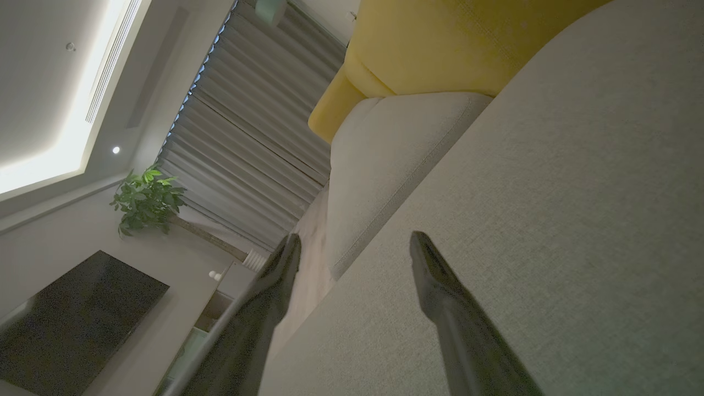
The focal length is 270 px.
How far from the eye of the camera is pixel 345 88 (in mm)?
2506

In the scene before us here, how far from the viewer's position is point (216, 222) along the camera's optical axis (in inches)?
151.76

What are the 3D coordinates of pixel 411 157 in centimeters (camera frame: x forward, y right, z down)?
(59.9, 13.0, -13.8)

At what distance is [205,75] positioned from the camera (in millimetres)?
3163

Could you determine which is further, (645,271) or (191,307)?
(191,307)

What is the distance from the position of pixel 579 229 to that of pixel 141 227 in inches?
145.26

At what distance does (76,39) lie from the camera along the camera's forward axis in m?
2.054

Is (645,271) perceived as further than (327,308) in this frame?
No

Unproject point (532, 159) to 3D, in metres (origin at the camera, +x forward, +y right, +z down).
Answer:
(0.251, 0.168, -0.057)

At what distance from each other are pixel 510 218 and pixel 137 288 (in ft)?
9.859

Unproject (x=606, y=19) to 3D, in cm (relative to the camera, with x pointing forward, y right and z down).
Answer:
(29.1, 28.9, -23.0)

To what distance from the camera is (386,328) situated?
0.283m

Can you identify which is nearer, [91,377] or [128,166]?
[91,377]

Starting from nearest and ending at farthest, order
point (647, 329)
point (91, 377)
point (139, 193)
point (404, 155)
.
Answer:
point (647, 329)
point (404, 155)
point (91, 377)
point (139, 193)

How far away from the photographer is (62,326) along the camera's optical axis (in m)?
1.790

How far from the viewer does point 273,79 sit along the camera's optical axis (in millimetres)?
3209

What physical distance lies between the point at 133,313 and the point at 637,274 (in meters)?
2.916

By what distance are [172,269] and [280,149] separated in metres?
1.861

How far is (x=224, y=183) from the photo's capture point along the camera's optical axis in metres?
3.656

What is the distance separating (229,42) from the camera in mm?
3049

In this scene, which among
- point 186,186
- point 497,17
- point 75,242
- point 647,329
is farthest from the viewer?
point 186,186

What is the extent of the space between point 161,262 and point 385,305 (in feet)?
10.543

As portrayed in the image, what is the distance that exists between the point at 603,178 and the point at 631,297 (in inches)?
3.51
